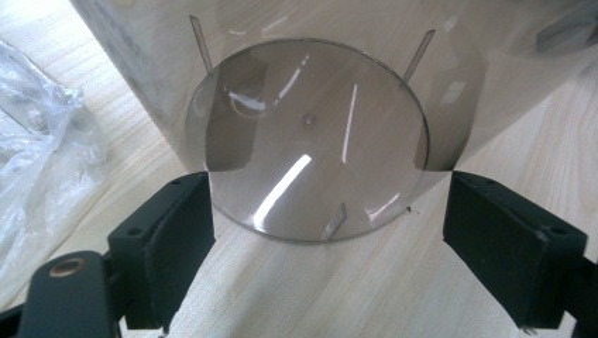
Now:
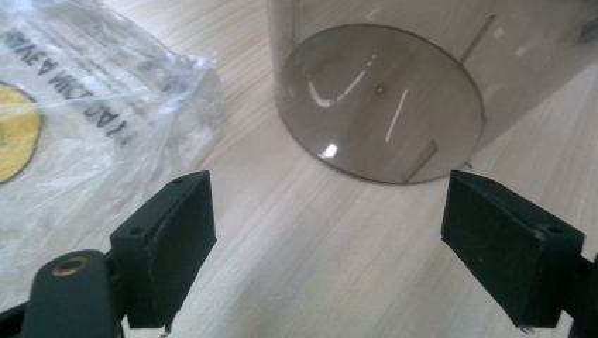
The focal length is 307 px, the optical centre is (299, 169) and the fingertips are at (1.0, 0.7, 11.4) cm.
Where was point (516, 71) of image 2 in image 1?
[466, 89]
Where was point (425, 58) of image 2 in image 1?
[363, 76]
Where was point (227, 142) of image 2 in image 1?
[115, 194]
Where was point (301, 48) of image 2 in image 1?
[215, 72]
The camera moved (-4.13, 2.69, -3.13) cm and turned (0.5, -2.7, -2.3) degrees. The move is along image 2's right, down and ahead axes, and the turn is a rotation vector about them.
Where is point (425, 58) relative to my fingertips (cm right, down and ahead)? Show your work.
In image 1: (363, 76)
Lens distortion: small
Corrected for the turn = (363, 76) rotated by (-0.5, 2.7, 2.3) degrees = (382, 81)
Shift in x = 382 - 425 = -43 px
Pixels from centre = 382 - 299 = 83 px
Depth = (focal length * move right - pixels from centre * move ahead) / shift = (307 * (-4.13) - 83 * (-3.13)) / (-43) = (-1267.91 - (-259.79)) / (-43) = -1008.12 / (-43) = 23.4 cm
Right of the camera = (x - centre x) * depth / focal length = (425 - 299) * 23.4 / 307 = 9.6 cm
Down from the camera = (y - centre y) * depth / focal length = (58 - 169) * 23.4 / 307 = -8.5 cm
Offset = (right, down, depth) - fingertips = (9.6, -8.5, 23.4) - (1.0, 0.7, 11.4) = (8.6, -9.2, 12.0) cm
Would the fingertips close on that exact spot? no
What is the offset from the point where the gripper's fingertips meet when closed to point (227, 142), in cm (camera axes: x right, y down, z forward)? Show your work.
In image 1: (115, 194)
Lens distortion: small
Corrected for the turn = (115, 194) rotated by (-0.5, 2.7, 2.3) degrees = (133, 189)
Shift in x = 133 - 227 = -94 px
Pixels from centre = 133 - 299 = -166 px
Depth = (focal length * move right - pixels from centre * move ahead) / shift = (307 * (-4.13) - (-166) * (-3.13)) / (-94) = (-1267.91 - 519.58) / (-94) = -1787.49 / (-94) = 19.0 cm
Right of the camera = (x - centre x) * depth / focal length = (227 - 299) * 19.0 / 307 = -4.5 cm
Down from the camera = (y - centre y) * depth / focal length = (142 - 169) * 19.0 / 307 = -1.7 cm
Offset = (right, down, depth) - fingertips = (-4.5, -1.7, 19.0) - (1.0, 0.7, 11.4) = (-5.5, -2.4, 7.6) cm
Would the fingertips close on that exact spot? no
